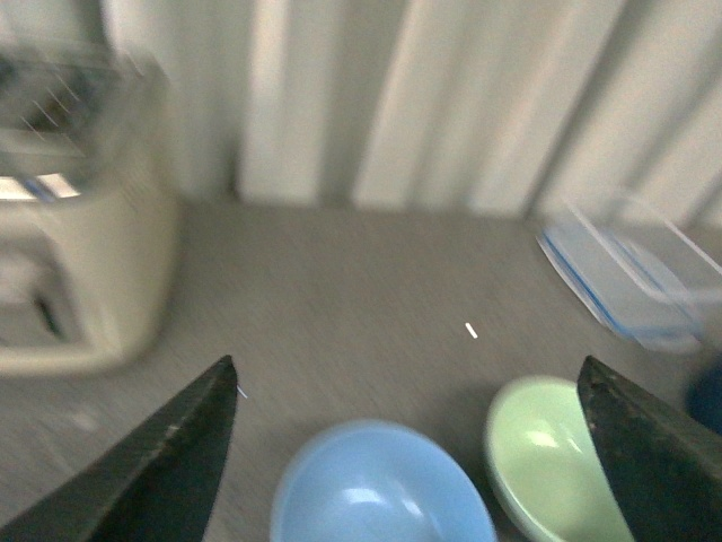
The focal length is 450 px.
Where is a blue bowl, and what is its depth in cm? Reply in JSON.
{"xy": [367, 480], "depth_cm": 30.5}
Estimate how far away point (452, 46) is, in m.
0.483
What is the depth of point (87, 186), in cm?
25.0
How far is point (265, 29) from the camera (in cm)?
44.8
